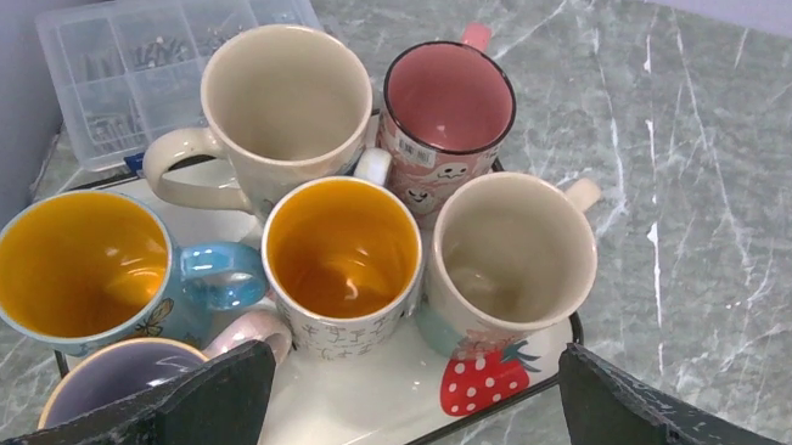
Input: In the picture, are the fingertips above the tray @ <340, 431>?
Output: Yes
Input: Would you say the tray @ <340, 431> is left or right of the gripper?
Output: Left
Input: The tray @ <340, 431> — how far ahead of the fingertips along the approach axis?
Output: 2.9 inches
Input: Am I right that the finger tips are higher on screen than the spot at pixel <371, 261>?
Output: No
